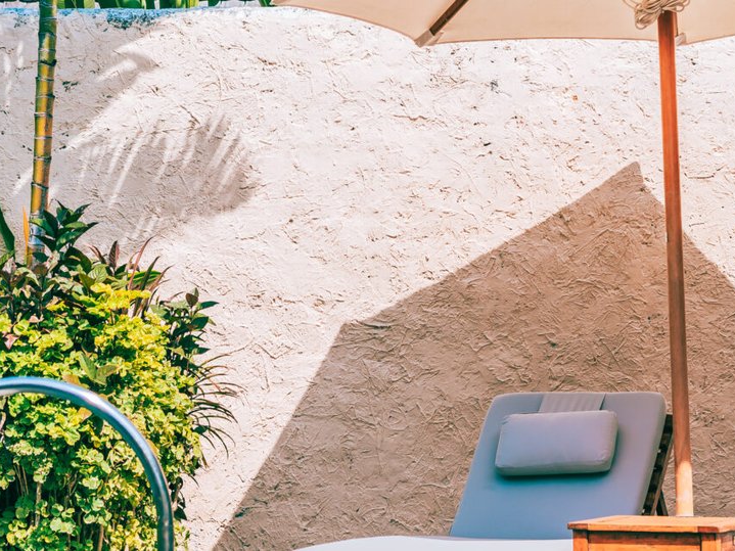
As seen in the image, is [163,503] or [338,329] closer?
[163,503]

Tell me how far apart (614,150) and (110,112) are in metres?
2.00

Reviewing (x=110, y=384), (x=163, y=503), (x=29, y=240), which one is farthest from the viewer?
(x=29, y=240)

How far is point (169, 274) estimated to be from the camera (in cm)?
491

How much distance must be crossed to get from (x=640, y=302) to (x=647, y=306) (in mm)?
31

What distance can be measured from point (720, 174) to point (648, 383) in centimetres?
85

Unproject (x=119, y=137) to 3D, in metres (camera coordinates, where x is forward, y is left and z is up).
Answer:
(4.99, 0.99, 0.55)

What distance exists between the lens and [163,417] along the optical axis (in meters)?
3.63

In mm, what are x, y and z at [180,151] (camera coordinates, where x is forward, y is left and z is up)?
(4982, 745, 492)

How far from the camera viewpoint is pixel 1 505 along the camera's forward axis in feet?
11.9

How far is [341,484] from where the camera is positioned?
4808 millimetres

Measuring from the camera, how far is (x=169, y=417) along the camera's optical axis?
3696 mm

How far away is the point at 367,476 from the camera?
189 inches

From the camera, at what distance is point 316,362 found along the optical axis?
485cm

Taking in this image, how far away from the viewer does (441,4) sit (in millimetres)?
3977

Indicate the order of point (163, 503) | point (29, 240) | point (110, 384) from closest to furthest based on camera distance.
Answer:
point (163, 503) < point (110, 384) < point (29, 240)

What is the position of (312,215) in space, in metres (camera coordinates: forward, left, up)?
(4.92, 0.22, 0.24)

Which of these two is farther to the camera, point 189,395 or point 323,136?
point 323,136

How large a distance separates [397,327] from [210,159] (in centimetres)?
100

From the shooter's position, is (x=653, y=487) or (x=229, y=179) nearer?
(x=653, y=487)

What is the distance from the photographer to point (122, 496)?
3.59 metres

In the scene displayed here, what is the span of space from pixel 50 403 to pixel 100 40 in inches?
80.4

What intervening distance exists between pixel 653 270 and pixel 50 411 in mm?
2424
